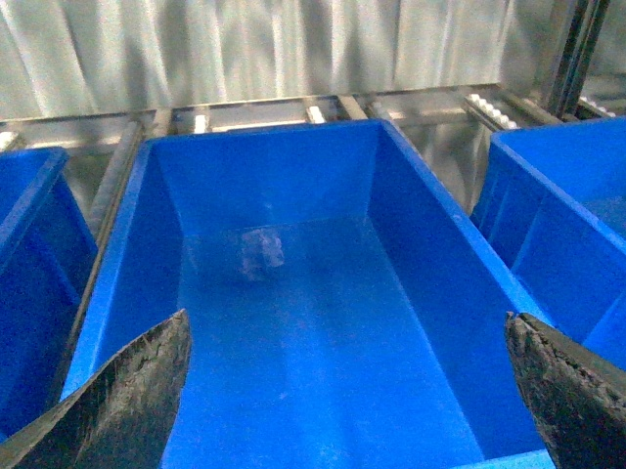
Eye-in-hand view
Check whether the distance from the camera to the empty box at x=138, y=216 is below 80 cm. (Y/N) Y
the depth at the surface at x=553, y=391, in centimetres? About 8.3 cm.
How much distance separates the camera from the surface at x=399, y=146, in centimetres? Roughly 55.3 cm from the viewpoint.
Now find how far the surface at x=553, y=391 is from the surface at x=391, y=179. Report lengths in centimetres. About 52.6 cm apart.
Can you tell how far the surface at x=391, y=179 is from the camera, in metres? About 0.590 m from the camera.
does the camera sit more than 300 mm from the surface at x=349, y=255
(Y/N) Y
